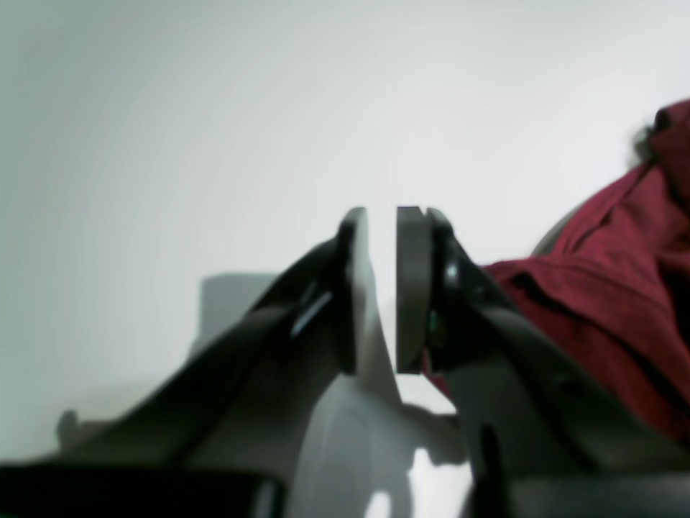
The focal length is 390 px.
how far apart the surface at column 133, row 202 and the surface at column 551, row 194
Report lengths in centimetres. 20.7 centimetres.
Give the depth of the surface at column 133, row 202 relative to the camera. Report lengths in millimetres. 200 millimetres.
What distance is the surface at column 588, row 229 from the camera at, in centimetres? 17.8 centimetres.
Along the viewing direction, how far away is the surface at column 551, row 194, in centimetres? 19.1 centimetres.
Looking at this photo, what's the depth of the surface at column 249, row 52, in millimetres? 231 millimetres.
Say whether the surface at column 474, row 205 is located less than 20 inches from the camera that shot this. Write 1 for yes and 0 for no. 1
